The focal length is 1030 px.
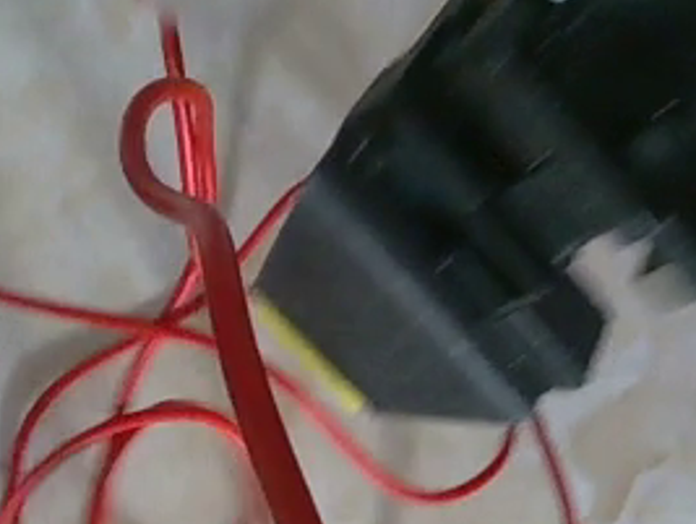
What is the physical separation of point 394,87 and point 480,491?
154 millimetres

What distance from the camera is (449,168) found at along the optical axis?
0.537ft

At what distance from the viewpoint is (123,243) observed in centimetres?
27.7

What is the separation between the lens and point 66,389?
0.851 ft

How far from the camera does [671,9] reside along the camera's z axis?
0.164 m

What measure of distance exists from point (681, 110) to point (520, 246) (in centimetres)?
3.5

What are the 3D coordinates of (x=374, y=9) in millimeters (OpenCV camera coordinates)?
(8, -81, 329)

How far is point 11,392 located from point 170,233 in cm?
6.0

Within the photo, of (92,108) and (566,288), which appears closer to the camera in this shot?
(566,288)

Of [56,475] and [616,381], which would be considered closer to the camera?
[56,475]

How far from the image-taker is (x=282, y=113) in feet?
1.003

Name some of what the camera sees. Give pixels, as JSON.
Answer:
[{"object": "red cable", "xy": [259, 397]}]

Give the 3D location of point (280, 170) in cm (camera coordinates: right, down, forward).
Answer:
(-2.0, -2.6, 29.9)

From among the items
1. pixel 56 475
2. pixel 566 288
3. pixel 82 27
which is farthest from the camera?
pixel 82 27

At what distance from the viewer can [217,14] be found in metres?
0.311

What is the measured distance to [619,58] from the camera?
17.1 centimetres

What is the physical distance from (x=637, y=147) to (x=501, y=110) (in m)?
0.026

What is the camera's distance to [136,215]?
0.281 meters
